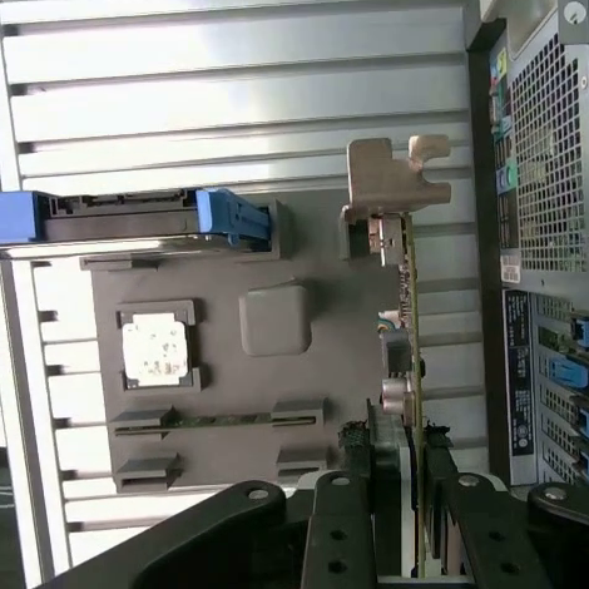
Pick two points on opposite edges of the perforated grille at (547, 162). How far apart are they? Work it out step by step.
True span: about 11.0 cm
Opposite edges: (543, 48), (552, 270)
Span in pixels = sqrt((552 - 543)^2 + (270 - 48)^2) = 222 px
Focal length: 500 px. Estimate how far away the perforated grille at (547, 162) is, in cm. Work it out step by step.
Depth = focal length * true span / span in pixels = 500 * 11.0 / 222 = 24.8 cm
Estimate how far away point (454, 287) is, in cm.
35.8
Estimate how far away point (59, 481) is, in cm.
36.6
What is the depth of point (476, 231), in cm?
34.1
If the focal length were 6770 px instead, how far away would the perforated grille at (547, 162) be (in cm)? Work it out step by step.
Depth = focal length * true span / span in pixels = 6770 * 11.0 / 222 = 335.5 cm
